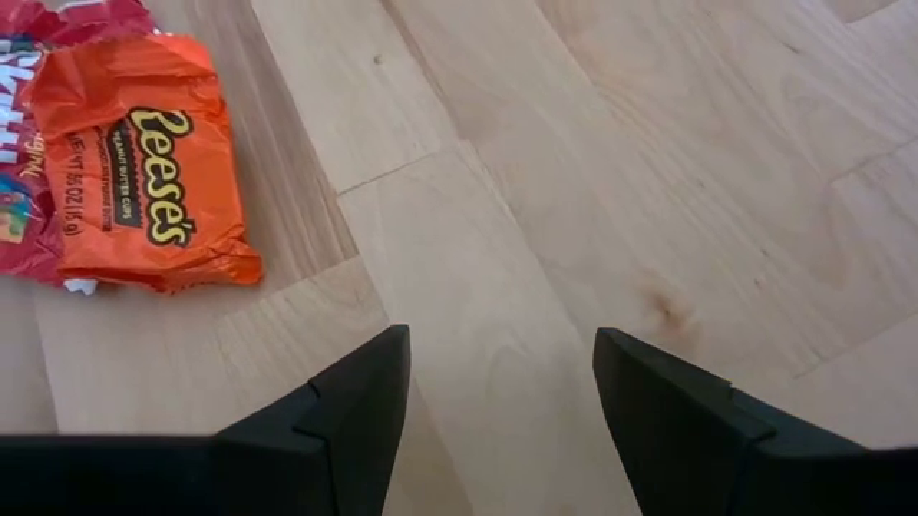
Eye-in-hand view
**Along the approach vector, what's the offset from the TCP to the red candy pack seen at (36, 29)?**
0.054 m

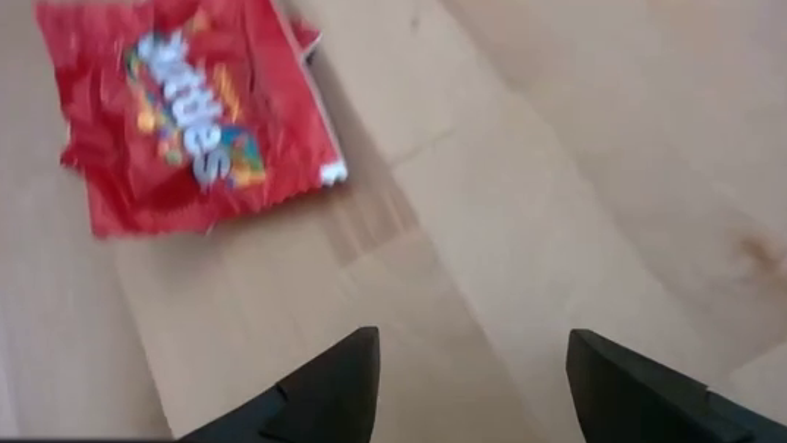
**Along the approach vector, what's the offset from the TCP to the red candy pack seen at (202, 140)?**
0.045 m

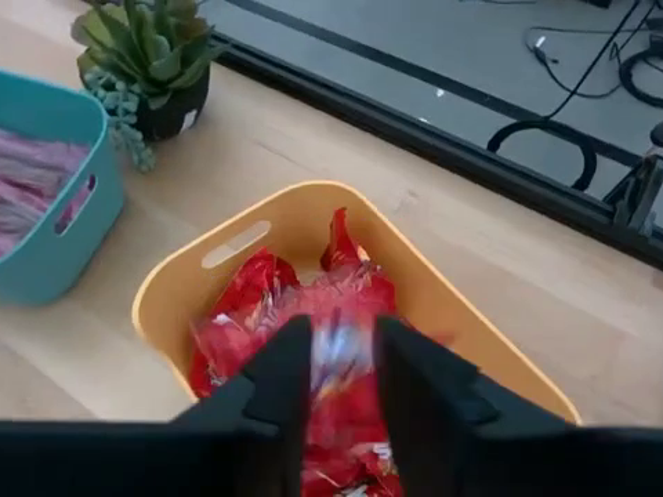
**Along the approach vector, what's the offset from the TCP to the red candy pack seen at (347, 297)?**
0.129 m

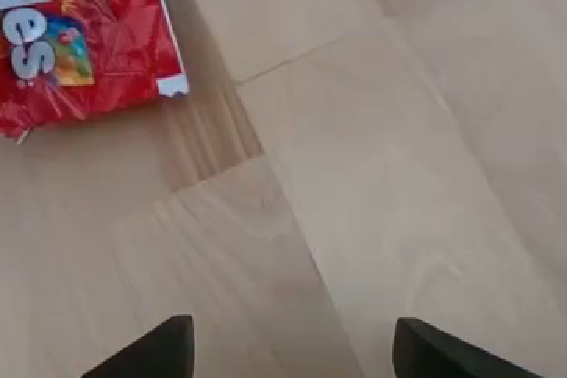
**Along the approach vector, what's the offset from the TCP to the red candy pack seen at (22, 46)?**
0.039 m

